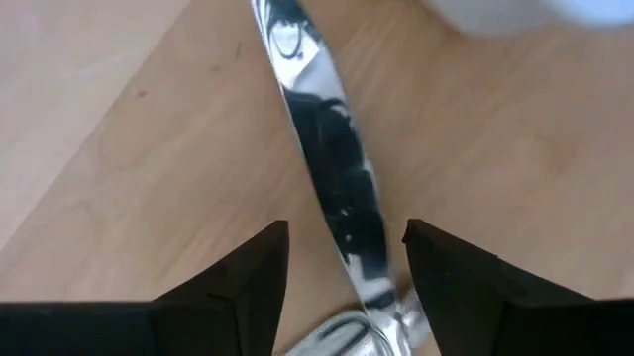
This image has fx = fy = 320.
what is distance between the point at (57, 248) and the point at (345, 107)
I need it in metres. Leave out the unit.
Answer:
0.108
Straight-line distance, the table knife at pixel (332, 169) to the point at (237, 251) in metres? Leave out the unit.
Answer:
0.042
I want to know how far the point at (57, 183) is from the camera. I need it in metres. Leave out the unit.
Answer:
0.106
Is the table knife at pixel (332, 169) more distant from the camera than 0.066m? Write 1 for yes and 0 for no.
Answer:
1
depth from camera for the point at (57, 248)
I need it in metres. Leave out the unit.
Answer:
0.108
Camera distance of the point at (196, 194) in metres? Leave out the unit.
Answer:
0.110
